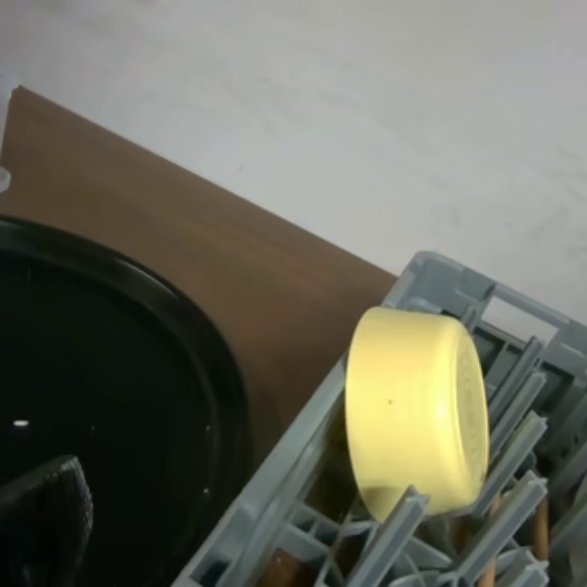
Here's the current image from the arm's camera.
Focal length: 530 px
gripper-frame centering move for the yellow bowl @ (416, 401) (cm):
4 right / 8 down
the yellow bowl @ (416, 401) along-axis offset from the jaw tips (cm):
13
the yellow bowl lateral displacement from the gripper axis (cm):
4 right
